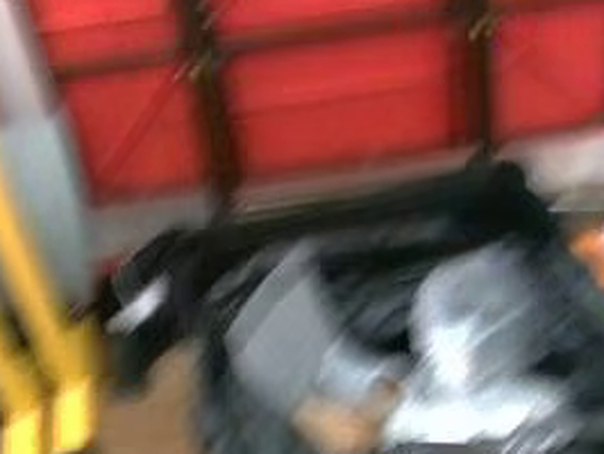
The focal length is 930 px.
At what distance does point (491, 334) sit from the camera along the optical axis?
1057 millimetres

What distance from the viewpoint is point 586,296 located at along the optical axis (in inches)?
40.31

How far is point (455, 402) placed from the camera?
3.297 feet

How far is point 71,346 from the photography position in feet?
4.357

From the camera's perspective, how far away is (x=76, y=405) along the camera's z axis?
1.286 metres

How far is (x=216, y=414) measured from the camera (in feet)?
3.156

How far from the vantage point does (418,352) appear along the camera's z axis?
43.20 inches

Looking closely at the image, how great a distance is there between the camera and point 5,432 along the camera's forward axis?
4.146ft

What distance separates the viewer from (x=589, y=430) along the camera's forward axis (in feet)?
3.009
